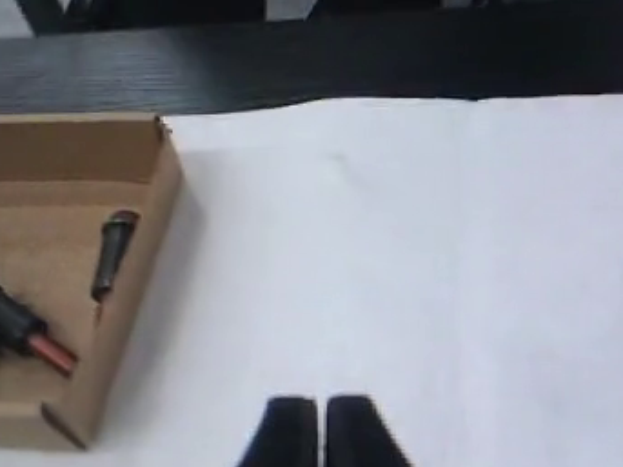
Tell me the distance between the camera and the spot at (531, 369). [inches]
Close to 13 inches.
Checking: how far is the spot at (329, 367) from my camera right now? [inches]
Roughly 14 inches from the viewpoint.
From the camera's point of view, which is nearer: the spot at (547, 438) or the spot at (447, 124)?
the spot at (547, 438)
